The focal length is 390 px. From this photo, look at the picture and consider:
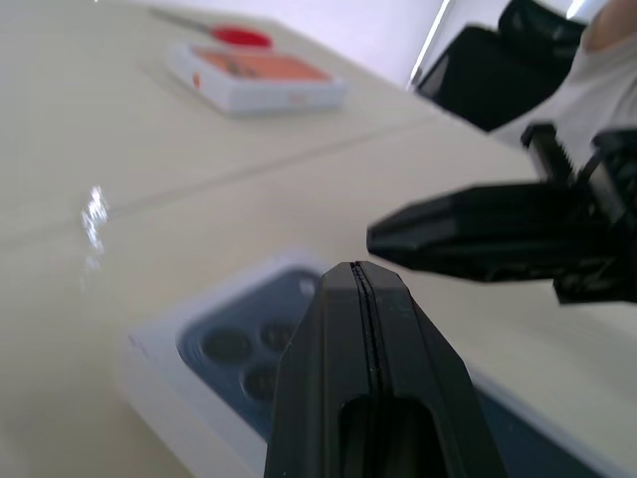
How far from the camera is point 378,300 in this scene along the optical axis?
0.074 metres

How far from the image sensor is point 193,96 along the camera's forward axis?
366mm

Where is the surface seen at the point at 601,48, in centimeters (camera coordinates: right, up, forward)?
(62.9, 43.4, 87.0)

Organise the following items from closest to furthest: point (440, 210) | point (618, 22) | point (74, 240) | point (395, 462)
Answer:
point (395, 462) < point (440, 210) < point (74, 240) < point (618, 22)

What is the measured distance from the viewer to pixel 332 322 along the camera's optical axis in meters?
0.067

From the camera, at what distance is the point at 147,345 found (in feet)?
0.387

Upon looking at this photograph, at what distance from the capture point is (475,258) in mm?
144

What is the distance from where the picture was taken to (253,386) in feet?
0.372

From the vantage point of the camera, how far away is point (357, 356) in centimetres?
6.2

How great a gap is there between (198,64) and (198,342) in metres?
0.326

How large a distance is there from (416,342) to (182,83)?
15.27 inches

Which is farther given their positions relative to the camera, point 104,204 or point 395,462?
point 104,204

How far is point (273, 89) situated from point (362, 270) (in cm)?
34.7

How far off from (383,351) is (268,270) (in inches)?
3.97

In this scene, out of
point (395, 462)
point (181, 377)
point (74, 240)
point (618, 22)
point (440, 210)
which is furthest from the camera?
point (618, 22)

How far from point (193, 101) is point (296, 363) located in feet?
1.131

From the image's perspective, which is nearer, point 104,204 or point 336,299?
point 336,299

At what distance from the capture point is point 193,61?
0.371m

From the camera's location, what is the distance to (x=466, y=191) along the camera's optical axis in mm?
143

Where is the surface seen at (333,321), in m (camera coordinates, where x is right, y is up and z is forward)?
(0.002, -0.014, 0.068)

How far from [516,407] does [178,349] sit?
11.7 cm

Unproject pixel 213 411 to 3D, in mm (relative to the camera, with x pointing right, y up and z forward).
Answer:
(-29, -46, 106)

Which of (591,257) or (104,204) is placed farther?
(104,204)
